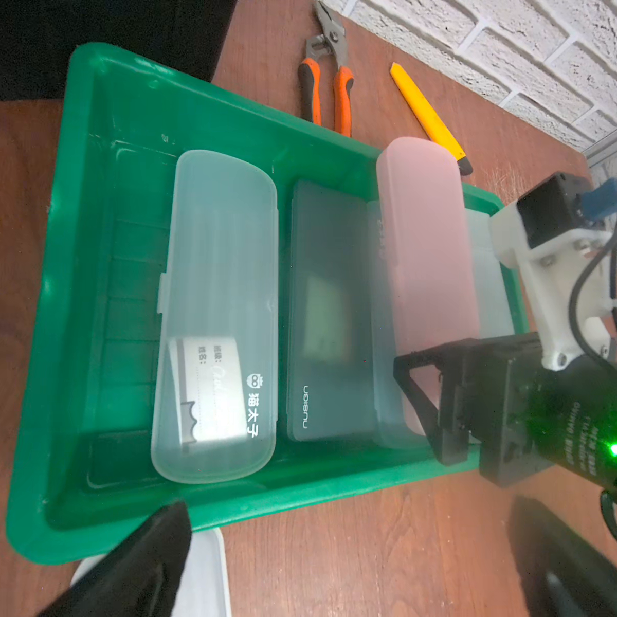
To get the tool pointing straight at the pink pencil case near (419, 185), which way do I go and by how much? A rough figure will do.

Right: 5 cm / up: 5 cm

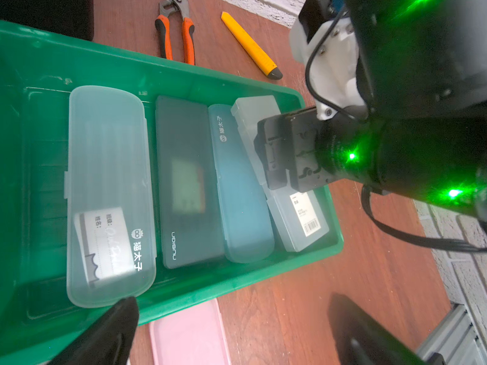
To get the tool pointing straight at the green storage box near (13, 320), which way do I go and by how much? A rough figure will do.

Left: 17 cm / down: 7 cm

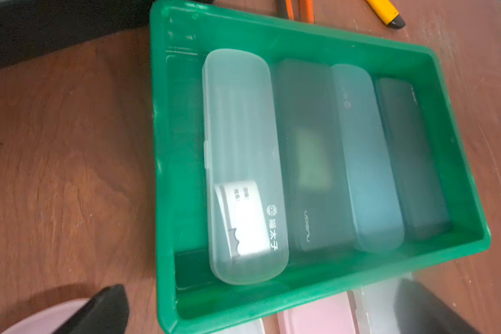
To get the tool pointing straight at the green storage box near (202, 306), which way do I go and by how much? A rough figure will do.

Left: 4 cm / down: 12 cm

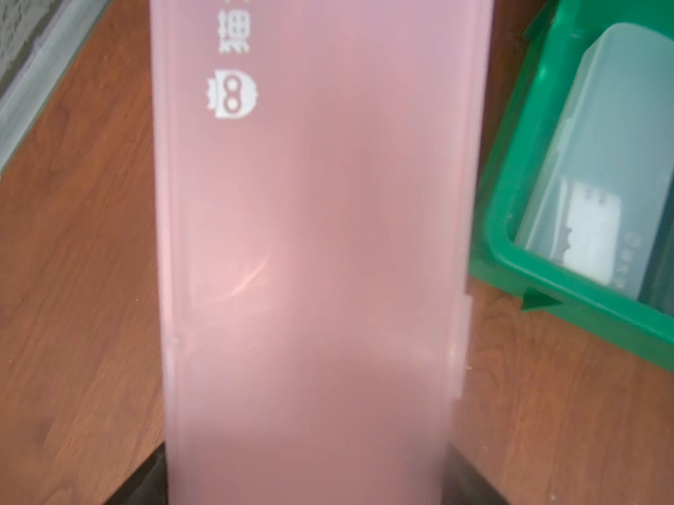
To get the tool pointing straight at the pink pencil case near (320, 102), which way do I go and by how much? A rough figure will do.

Right: 0 cm / up: 9 cm

